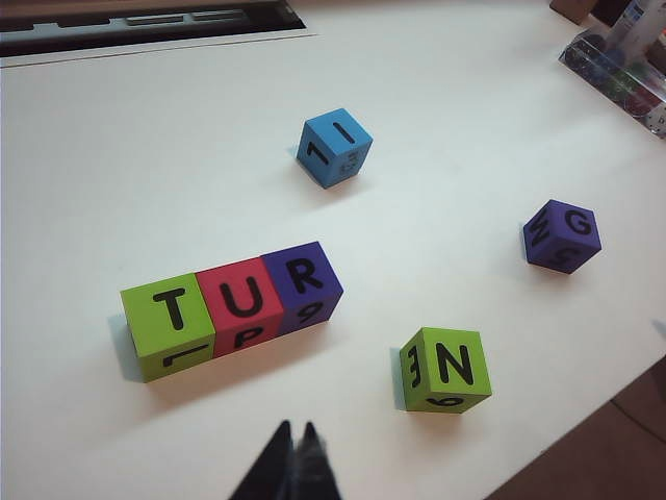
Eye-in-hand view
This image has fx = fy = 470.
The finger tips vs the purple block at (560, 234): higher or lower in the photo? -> lower
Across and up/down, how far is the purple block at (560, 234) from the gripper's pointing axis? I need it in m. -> right by 0.222 meters, down by 0.134 meters
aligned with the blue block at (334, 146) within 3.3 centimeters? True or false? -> false
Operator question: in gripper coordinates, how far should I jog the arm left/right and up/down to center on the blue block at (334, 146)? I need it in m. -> left by 0.002 meters, down by 0.053 meters
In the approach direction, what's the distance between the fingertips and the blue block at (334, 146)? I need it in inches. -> 15.1 inches
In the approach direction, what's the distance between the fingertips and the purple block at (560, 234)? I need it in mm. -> 356 millimeters
